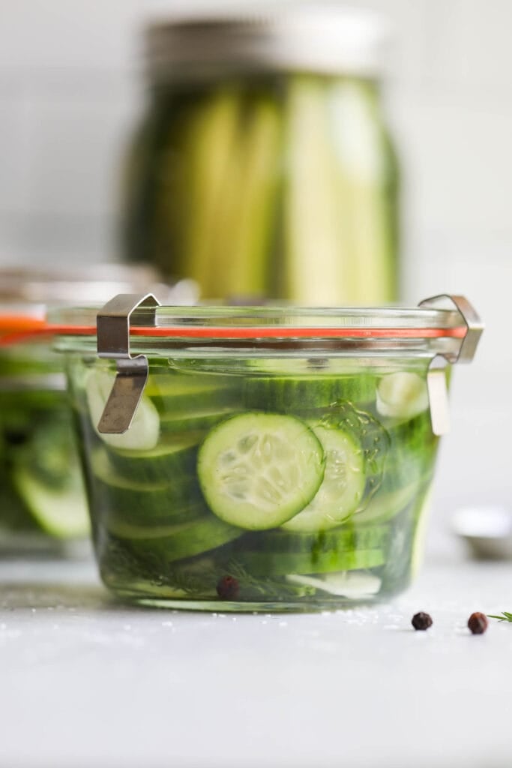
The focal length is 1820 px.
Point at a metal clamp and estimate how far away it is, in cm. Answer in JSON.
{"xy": [125, 362], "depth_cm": 47.0}
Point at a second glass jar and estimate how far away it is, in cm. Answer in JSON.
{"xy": [267, 161], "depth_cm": 64.8}
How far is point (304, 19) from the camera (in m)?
0.657
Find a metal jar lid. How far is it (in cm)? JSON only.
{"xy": [267, 43], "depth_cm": 65.7}
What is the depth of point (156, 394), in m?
0.470
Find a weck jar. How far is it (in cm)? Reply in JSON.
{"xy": [259, 445], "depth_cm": 46.1}
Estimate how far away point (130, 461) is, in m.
0.479
